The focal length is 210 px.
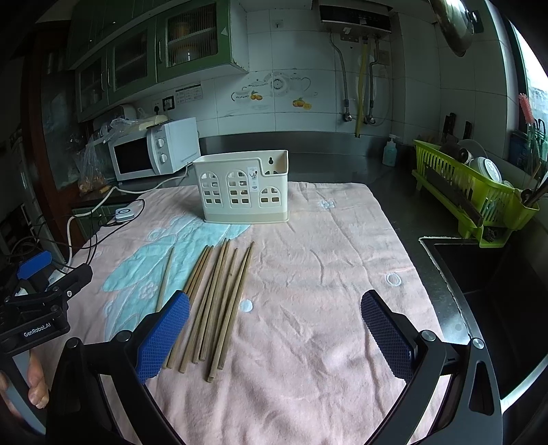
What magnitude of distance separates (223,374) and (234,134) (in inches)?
45.44

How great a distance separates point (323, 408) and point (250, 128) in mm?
1205

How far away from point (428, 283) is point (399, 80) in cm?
102.2

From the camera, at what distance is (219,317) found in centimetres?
26.0

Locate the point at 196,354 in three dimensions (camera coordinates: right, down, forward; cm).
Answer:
(-9.2, 14.6, 21.1)

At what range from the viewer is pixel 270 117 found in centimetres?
102.5

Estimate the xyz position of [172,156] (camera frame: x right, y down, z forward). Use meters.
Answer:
(-0.461, -0.351, 0.847)

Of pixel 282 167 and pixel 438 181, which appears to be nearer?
pixel 282 167

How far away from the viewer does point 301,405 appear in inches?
6.27

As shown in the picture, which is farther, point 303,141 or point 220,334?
point 303,141

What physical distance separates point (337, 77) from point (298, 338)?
1167 millimetres

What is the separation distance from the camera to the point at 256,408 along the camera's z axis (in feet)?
0.524

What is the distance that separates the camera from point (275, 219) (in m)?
0.450

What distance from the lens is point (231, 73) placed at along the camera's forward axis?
84.5cm

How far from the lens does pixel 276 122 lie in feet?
3.415

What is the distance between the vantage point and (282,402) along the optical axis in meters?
0.164

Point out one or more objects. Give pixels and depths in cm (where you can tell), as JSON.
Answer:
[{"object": "cream utensil holder", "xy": [244, 188], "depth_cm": 41.3}, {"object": "dark sink", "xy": [497, 274]}, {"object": "pink towel", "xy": [325, 281], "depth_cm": 30.6}, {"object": "soap bottle", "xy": [389, 151], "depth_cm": 85.9}, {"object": "green dish rack", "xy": [473, 188]}, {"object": "white microwave", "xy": [154, 151], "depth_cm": 80.5}]

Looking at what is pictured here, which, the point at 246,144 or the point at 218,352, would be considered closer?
the point at 218,352
